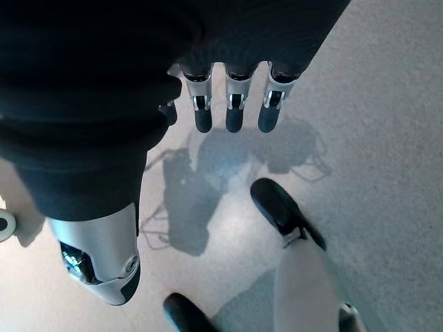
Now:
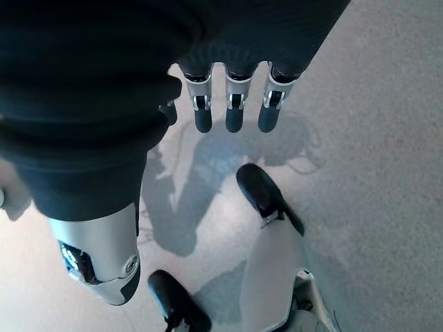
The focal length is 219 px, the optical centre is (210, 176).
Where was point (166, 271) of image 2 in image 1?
[182, 294]
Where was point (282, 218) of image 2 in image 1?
[305, 237]
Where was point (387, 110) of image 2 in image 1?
[404, 116]
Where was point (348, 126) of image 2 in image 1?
[364, 135]
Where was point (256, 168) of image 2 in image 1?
[271, 183]
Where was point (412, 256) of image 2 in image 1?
out of view
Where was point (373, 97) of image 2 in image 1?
[388, 104]
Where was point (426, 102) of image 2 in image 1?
out of view
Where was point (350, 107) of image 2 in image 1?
[365, 115]
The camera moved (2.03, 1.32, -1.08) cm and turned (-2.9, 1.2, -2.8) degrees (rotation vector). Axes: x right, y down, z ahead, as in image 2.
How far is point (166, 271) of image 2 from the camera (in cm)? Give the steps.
In image 1: (182, 294)
Lens distortion: small
With the camera's turn undone = (182, 294) rotated by (2.9, -1.2, 2.8) degrees = (173, 279)
Disparity in y = 279 - 271 = 8 px, too small to triangulate
Depth by eye ≈ 58.9 cm
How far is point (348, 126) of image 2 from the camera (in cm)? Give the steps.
In image 1: (364, 135)
Lens distortion: small
With the camera's turn undone = (364, 135) rotated by (2.9, -1.2, 2.8) degrees = (361, 132)
Disparity in x = 361 - 348 = 13 px
Pixels from centre = 361 - 210 = 151 px
Depth = (focal length · move right - pixels from centre · move ahead) / disparity = (219 · 2.03 - 151 · (-1.08)) / 13 = (444.57 - (-163.08)) / 13 = 607.65 / 13 = 46.7 cm
